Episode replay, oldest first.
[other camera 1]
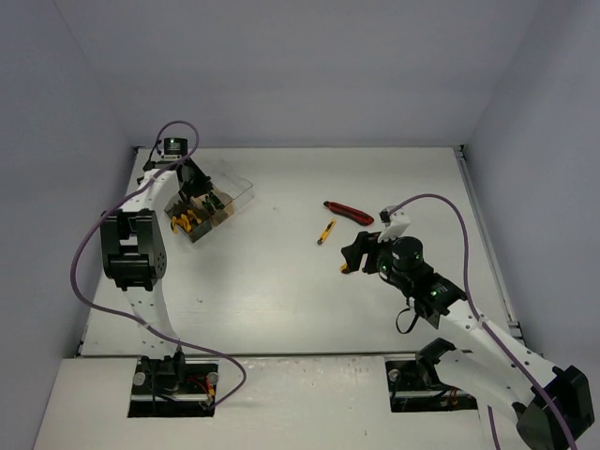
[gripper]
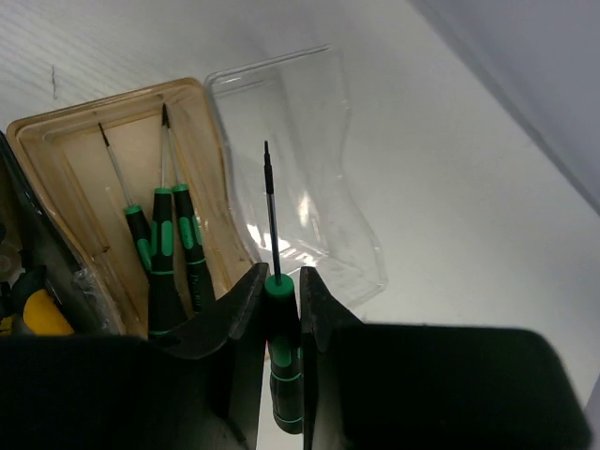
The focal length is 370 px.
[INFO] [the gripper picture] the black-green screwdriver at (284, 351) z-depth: 12.3 centimeters.
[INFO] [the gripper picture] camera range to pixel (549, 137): 42.2 centimeters.
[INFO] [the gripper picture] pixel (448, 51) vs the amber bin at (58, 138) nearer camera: The amber bin at (58, 138).
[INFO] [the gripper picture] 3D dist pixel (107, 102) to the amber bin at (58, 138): 3.2 centimeters.
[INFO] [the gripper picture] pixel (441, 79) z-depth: 32.2 centimeters.
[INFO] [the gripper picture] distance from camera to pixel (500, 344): 3.4 centimeters.
